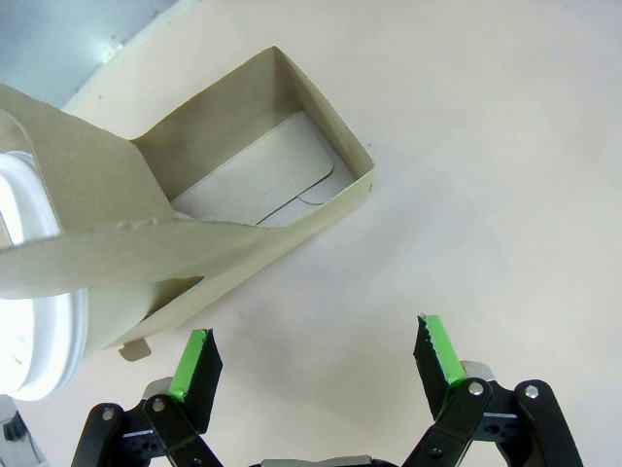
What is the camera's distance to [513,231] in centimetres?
22.5

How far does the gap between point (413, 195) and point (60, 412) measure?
1.312 feet

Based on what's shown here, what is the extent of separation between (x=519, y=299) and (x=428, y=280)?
0.236ft

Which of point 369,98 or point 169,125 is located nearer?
point 169,125

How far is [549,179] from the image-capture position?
22.3cm

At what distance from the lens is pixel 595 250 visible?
212mm

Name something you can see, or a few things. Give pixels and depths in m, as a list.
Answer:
- carrier (263, 204): 0.255 m

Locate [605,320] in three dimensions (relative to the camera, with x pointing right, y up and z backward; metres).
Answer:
(0.236, -0.066, -0.205)

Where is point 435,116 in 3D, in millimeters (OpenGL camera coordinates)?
(93, 91, -241)

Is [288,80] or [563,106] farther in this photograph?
[563,106]

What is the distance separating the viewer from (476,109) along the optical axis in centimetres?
23.6

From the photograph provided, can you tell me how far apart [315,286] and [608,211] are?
0.811ft

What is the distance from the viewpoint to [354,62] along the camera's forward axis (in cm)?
25.4

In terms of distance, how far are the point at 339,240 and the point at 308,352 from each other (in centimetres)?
8.2

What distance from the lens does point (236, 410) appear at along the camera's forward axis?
0.245 metres

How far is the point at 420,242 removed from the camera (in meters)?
0.236

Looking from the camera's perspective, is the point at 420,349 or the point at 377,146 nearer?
the point at 420,349

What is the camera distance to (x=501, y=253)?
226 mm
